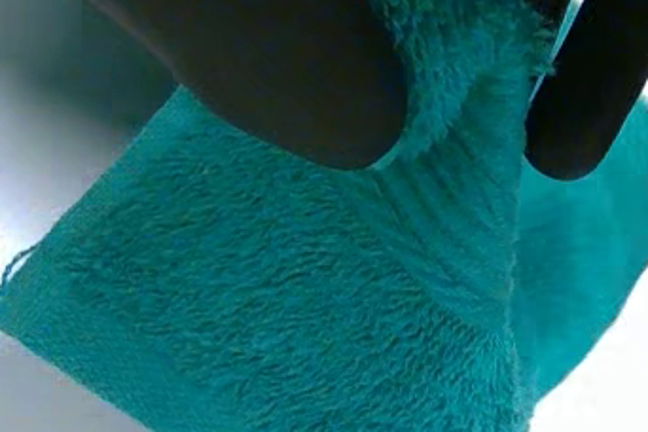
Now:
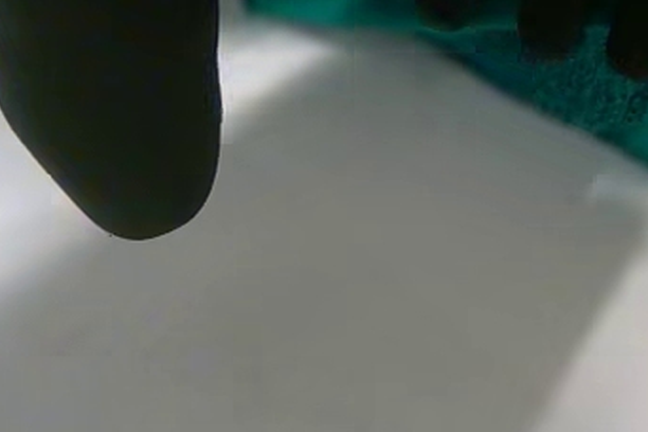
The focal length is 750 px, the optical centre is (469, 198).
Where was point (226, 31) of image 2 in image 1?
hidden
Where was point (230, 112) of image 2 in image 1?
hidden
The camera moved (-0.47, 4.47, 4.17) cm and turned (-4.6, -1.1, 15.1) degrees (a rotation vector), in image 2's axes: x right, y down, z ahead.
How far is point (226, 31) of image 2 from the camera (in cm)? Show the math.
In image 1: hidden, so can't triangulate
Estimated depth ~ 17.1 cm
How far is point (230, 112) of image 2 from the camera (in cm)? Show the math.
In image 1: hidden, so can't triangulate
Estimated depth ~ 15.7 cm
